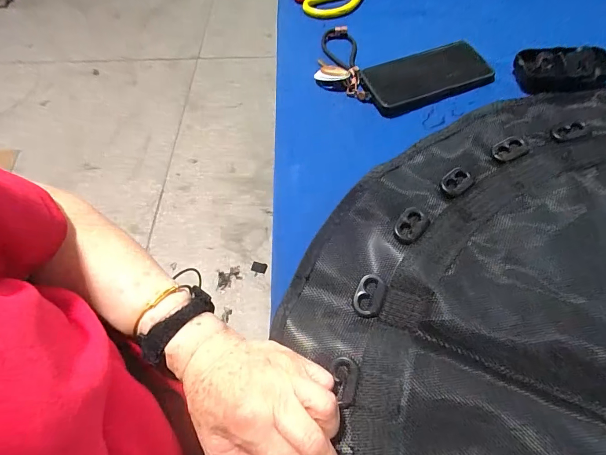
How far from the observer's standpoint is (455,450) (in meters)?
0.270

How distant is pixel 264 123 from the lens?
4.819ft

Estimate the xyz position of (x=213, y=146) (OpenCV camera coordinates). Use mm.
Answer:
(-368, -332, 1412)

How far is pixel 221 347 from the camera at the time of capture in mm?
298

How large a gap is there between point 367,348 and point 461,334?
8.5cm

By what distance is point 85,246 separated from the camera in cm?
31.0

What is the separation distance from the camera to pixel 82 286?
30.5 cm

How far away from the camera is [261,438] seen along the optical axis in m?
0.239

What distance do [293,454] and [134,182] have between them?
135.4 centimetres

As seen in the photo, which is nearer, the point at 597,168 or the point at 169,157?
the point at 597,168

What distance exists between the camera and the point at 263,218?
123.6 centimetres

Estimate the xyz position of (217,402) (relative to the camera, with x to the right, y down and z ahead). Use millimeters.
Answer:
(-64, 131, 258)

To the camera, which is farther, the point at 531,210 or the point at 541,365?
the point at 531,210

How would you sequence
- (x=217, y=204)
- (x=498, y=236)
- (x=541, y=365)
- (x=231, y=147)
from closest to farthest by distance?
(x=541, y=365) < (x=498, y=236) < (x=217, y=204) < (x=231, y=147)

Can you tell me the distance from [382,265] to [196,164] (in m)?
1.191

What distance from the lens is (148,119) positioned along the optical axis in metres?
1.539

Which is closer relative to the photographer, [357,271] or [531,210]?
[357,271]

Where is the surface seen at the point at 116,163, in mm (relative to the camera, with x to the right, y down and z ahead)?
(-772, -263, 1425)

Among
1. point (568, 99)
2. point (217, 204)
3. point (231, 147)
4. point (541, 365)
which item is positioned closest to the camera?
point (541, 365)

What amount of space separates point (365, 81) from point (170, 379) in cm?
41.3

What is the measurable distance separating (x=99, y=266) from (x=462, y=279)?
13.12 inches

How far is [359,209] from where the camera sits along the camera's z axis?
0.353 meters

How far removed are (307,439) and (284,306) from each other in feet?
0.385
